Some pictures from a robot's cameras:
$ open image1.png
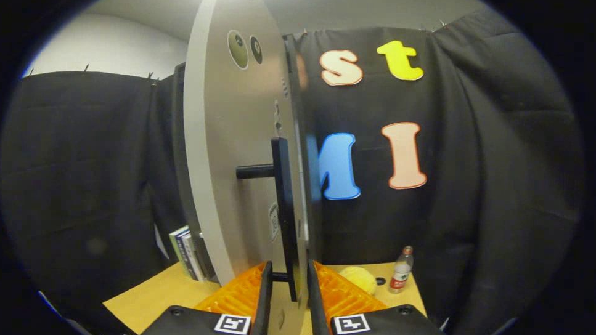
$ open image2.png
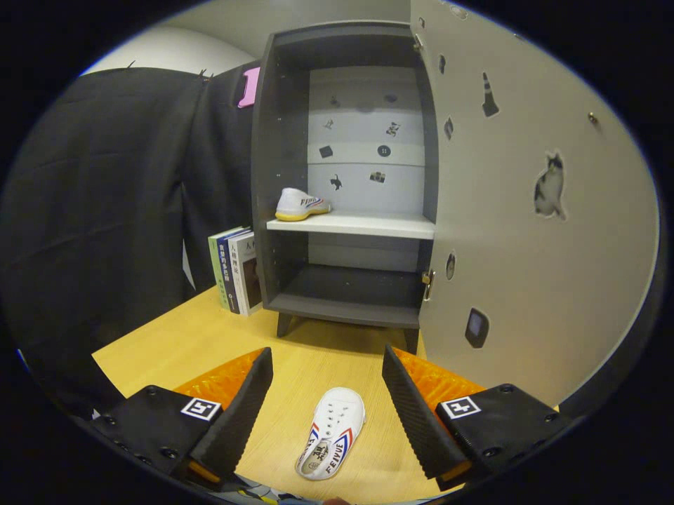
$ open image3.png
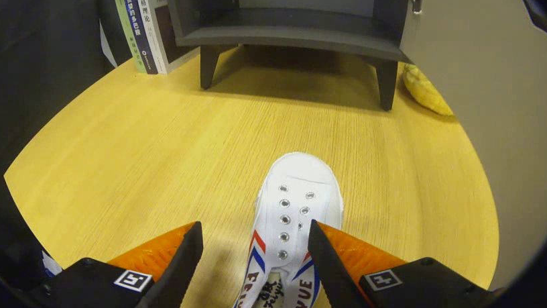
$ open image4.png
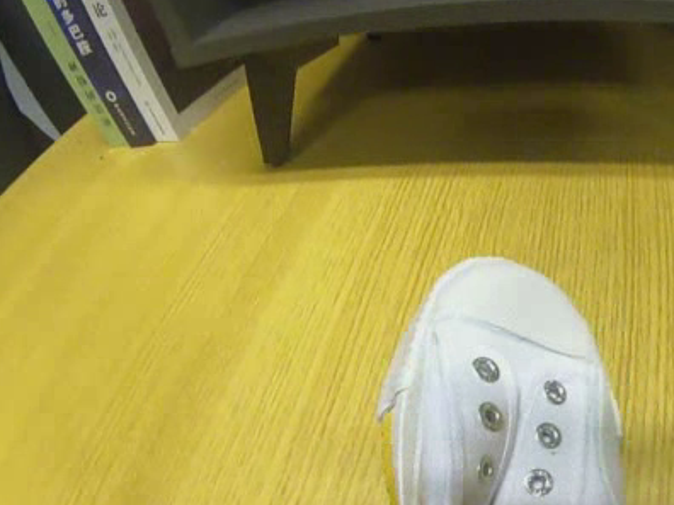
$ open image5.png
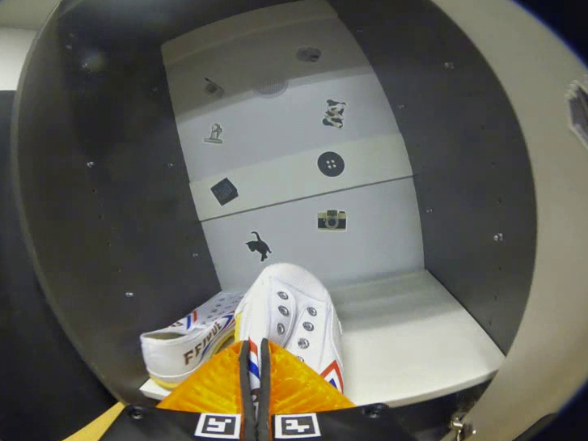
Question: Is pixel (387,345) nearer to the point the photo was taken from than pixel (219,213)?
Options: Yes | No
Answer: Yes

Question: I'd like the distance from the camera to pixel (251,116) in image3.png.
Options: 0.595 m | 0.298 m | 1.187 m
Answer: 0.298 m

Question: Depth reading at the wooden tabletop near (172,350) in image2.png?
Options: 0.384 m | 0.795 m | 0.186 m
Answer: 0.384 m

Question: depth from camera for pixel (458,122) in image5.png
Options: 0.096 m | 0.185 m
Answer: 0.185 m

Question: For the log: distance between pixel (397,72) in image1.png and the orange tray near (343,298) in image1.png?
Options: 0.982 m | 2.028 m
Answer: 0.982 m

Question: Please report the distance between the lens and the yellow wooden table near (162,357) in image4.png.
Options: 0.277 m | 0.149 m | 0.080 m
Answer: 0.277 m

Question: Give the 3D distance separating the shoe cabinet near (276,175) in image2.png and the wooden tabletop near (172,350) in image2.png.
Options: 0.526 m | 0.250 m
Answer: 0.526 m

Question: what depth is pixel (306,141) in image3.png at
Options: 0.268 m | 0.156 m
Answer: 0.268 m

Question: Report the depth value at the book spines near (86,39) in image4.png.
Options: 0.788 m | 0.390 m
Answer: 0.390 m

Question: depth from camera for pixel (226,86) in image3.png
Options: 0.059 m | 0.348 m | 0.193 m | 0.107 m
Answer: 0.348 m

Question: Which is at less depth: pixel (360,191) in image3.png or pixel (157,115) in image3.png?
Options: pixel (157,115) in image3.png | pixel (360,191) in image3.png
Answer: pixel (360,191) in image3.png

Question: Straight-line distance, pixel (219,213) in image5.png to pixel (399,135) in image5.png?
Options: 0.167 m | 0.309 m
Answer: 0.309 m

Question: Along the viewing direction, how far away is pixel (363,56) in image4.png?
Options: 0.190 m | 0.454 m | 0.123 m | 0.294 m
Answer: 0.454 m

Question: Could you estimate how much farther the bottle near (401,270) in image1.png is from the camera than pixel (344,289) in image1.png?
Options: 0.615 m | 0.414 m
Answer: 0.414 m

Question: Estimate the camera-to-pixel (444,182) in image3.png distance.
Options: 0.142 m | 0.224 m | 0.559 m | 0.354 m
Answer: 0.224 m

